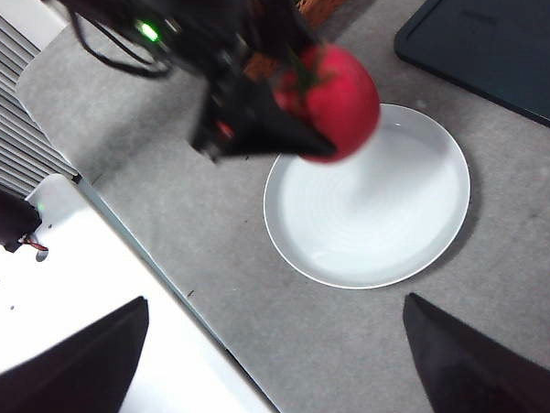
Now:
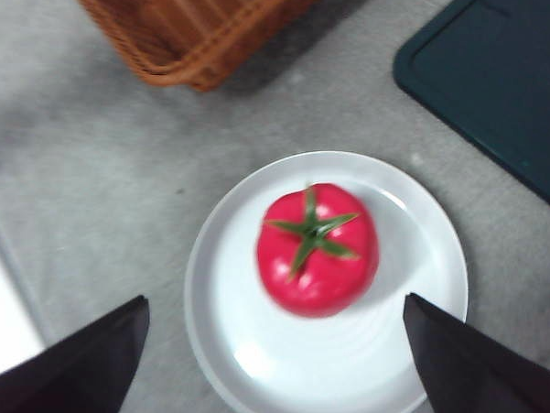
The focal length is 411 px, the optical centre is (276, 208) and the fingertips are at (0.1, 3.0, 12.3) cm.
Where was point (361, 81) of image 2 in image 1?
[371, 59]
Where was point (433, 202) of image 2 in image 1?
[436, 124]
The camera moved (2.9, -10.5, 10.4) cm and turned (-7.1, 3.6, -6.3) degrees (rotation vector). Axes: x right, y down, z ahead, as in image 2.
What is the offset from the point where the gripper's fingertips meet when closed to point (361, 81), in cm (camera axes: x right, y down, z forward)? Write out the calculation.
In image 1: (371, 59)
Lens distortion: small
Corrected for the turn = (371, 59) rotated by (7.1, -3.6, 6.3) degrees = (368, 12)
Disparity in y = 12 - 81 = -69 px
Pixels from centre = 12 - 208 = -196 px
Depth = (focal length * move down - pixels from centre * move ahead) / disparity = (411 * (-10.5) - (-196) * 10.4) / (-69) = (-4315.5 - (-2038.4)) / (-69) = -2277.1 / (-69) = 33.0 cm
Right of the camera = (x - centre x) * depth / focal length = (361 - 276) * 33.0 / 411 = 6.8 cm
Down from the camera = (y - centre y) * depth / focal length = (81 - 208) * 33.0 / 411 = -10.2 cm
Offset = (right, down, depth) - fingertips = (6.8, -10.2, 33.0) - (0.1, 3.0, 12.3) = (6.7, -13.2, 20.7) cm
Is that point where the fingertips would close? no
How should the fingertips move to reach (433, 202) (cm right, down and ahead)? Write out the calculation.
In image 1: (436, 124)
Lens distortion: small
Corrected for the turn = (436, 124) rotated by (7.1, -3.6, 6.3) degrees = (422, 89)
Disparity in y = 89 - 202 = -113 px
Pixels from centre = 89 - 208 = -119 px
Depth = (focal length * move down - pixels from centre * move ahead) / disparity = (411 * (-10.5) - (-119) * 10.4) / (-113) = (-4315.5 - (-1237.6)) / (-113) = -3077.9 / (-113) = 27.2 cm
Right of the camera = (x - centre x) * depth / focal length = (433 - 276) * 27.2 / 411 = 10.4 cm
Down from the camera = (y - centre y) * depth / focal length = (202 - 208) * 27.2 / 411 = -0.4 cm
Offset = (right, down, depth) - fingertips = (10.4, -0.4, 27.2) - (0.1, 3.0, 12.3) = (10.3, -3.4, 14.9) cm
Is that point where the fingertips would close? no
